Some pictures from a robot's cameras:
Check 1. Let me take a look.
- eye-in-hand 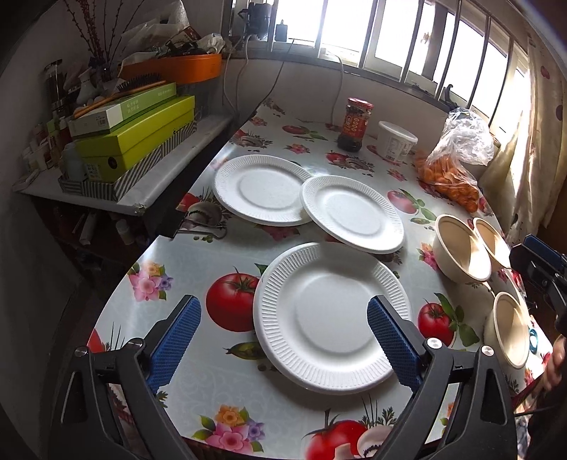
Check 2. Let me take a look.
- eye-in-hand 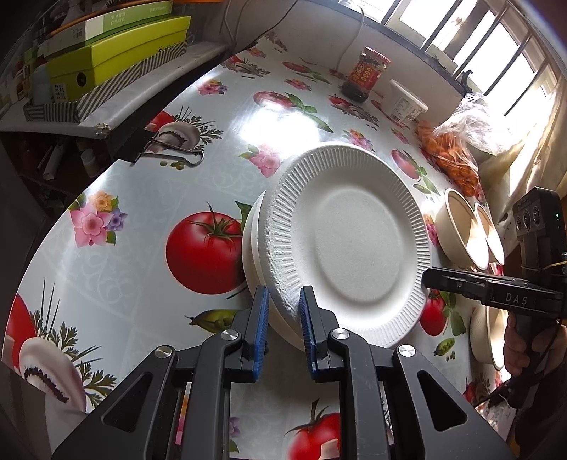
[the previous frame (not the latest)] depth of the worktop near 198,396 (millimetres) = 143
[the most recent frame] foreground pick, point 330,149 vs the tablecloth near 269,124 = point 330,149
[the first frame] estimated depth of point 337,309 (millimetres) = 220
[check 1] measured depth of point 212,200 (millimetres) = 314
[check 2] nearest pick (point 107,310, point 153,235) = point 107,310
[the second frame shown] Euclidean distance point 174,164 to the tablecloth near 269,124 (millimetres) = 135
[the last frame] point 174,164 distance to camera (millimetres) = 183
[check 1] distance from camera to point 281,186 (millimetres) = 348
